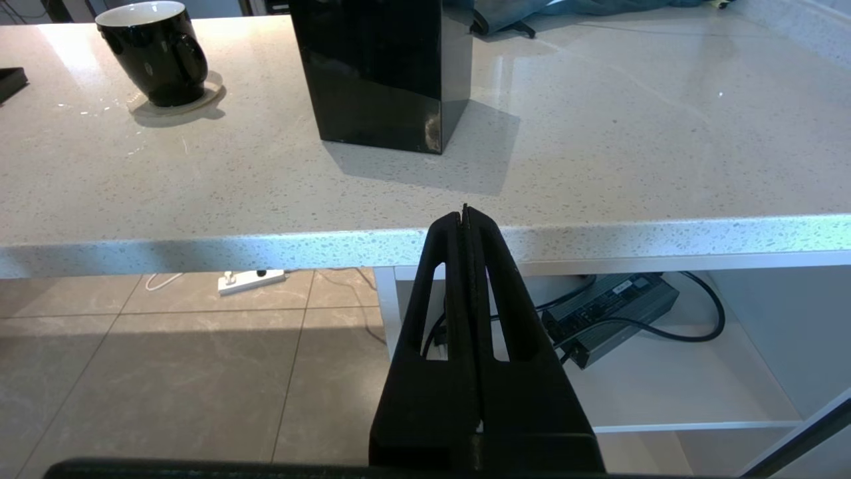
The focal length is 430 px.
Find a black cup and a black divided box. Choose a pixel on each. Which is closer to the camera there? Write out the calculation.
Black cup: at (146, 28), depth ≈ 43.0 cm
Black divided box: at (385, 48), depth ≈ 33.3 cm
Compare the depths: 33.3 < 43.0
Answer: black divided box
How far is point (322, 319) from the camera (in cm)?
125.1
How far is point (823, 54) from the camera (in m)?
0.53
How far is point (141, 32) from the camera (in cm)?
43.0
